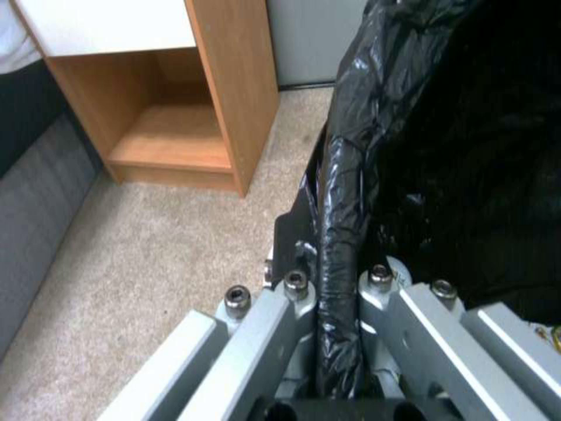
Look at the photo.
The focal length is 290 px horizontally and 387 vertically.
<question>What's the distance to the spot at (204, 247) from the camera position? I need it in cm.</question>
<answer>58.5</answer>
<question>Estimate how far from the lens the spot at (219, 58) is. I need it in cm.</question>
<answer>54.2</answer>
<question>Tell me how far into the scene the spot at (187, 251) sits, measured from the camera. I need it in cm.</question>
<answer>58.8</answer>
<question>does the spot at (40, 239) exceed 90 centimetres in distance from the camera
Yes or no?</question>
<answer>No</answer>
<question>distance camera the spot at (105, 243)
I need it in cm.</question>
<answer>63.7</answer>
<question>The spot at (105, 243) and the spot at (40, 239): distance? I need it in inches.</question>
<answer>4.7</answer>
